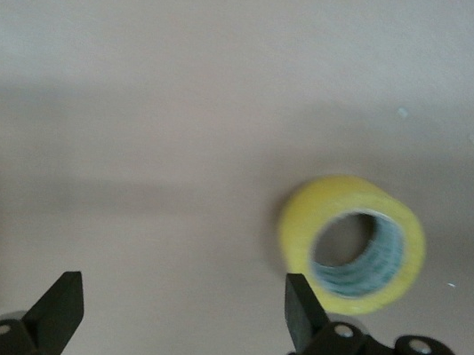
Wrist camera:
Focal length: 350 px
Still short of the tape located at (353, 246) after the jaws advance 12 cm straight ahead?
Yes
Camera view: the tape located at (353, 246) left or right of the gripper?
right
